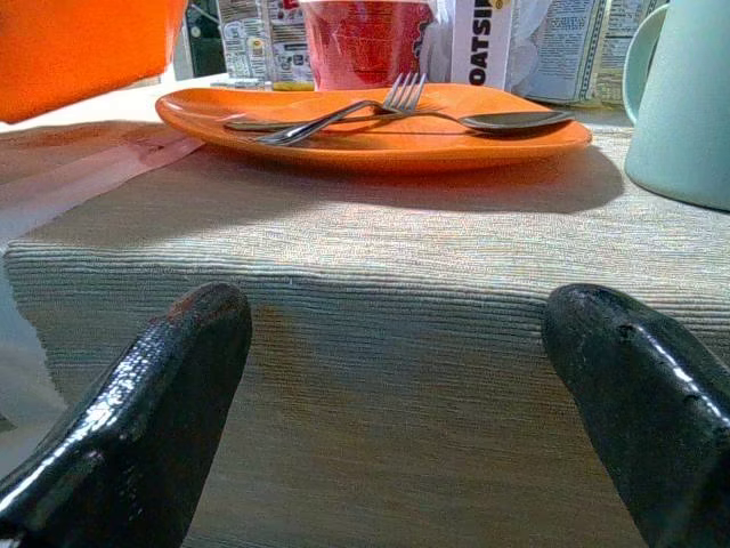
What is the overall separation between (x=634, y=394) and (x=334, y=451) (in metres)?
0.085

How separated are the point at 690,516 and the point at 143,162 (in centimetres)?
21.5

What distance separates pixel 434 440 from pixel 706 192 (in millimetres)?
124

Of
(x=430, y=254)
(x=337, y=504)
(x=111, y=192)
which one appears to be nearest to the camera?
(x=430, y=254)

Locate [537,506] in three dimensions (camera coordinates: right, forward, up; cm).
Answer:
(4.7, 12.6, -6.4)

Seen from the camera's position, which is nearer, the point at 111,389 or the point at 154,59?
the point at 111,389

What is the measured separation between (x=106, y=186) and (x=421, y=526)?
160 mm

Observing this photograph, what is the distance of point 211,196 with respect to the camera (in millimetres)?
163

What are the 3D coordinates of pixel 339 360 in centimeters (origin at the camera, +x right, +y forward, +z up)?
(-0.6, 11.7, -2.2)

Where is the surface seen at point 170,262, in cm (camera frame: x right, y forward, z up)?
(-4.9, 11.8, 0.2)

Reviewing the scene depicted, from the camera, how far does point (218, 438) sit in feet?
0.287

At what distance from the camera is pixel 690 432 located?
0.061m

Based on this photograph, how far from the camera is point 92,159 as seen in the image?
21.0 cm

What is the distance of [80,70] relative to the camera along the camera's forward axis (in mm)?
208

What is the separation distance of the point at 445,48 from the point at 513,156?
25.9cm

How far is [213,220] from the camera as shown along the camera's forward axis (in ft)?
0.464

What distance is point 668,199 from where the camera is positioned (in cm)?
16.5

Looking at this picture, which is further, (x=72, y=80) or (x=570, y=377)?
(x=72, y=80)

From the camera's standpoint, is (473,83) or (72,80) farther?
(473,83)

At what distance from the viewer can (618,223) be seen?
0.468ft

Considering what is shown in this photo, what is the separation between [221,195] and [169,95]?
0.432 ft

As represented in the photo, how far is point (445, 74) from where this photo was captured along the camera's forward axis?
382 millimetres

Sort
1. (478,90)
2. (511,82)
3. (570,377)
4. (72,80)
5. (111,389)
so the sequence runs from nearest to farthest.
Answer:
(111,389) < (570,377) < (72,80) < (478,90) < (511,82)
